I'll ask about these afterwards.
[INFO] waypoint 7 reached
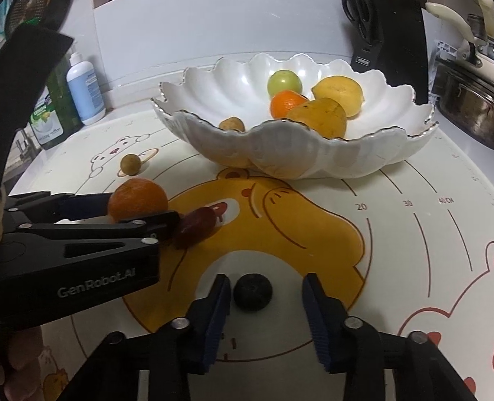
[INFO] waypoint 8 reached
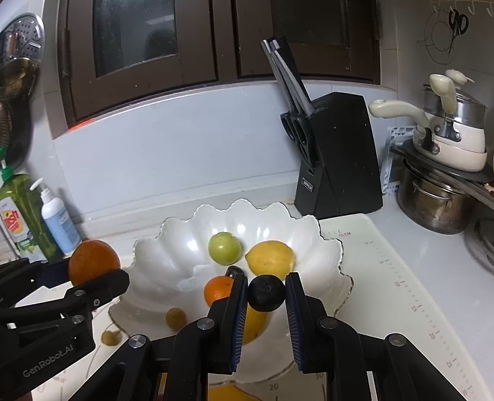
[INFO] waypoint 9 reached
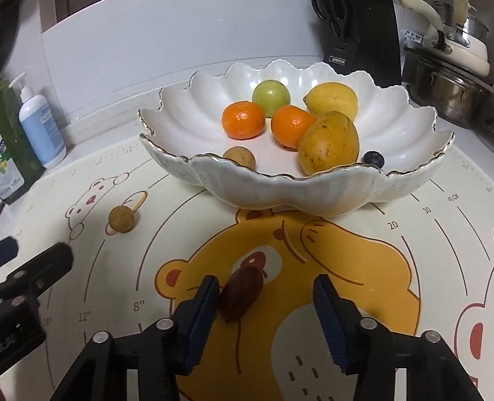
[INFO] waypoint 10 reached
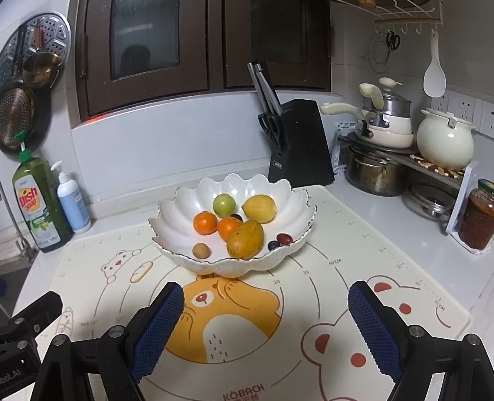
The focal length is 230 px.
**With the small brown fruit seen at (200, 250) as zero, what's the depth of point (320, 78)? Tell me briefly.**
30.0 centimeters behind.

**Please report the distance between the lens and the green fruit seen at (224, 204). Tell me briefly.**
Close to 45.8 centimeters.

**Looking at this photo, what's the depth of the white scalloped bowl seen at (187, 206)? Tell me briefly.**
Depth: 47.2 centimeters.

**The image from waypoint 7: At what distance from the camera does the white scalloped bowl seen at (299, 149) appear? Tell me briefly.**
Looks like 12.2 centimeters.

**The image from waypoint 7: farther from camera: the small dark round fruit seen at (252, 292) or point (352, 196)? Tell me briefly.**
Point (352, 196) is the farther one.

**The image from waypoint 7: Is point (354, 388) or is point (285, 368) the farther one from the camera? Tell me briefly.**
I'd go with point (285, 368).

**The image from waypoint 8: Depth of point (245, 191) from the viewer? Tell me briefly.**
I'd estimate 47.2 centimeters.

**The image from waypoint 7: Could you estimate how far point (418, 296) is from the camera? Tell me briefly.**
Depth: 10.6 centimeters.

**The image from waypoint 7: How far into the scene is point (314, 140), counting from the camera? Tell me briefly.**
Estimated at 11.4 centimeters.

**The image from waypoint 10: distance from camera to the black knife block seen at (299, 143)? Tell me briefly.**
The camera is 52.1 centimeters from the black knife block seen at (299, 143).

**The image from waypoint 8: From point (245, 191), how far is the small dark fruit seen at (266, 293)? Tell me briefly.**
Around 37.0 centimeters, point to point.

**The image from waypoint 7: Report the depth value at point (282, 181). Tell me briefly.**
It's 19.1 centimeters away.

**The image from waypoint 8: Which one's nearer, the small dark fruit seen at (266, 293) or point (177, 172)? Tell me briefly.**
The nearer one is the small dark fruit seen at (266, 293).

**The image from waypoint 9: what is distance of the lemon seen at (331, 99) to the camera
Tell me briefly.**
That's 22.1 centimeters.

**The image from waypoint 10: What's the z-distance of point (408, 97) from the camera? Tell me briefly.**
It's roughly 50.0 centimeters from the lens.

